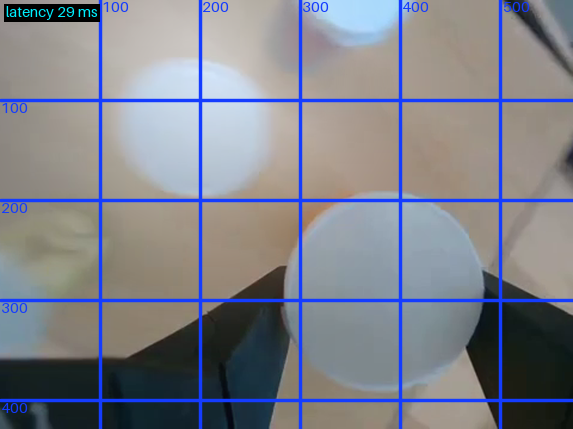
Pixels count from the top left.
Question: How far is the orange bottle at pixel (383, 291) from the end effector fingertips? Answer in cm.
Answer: 2.5

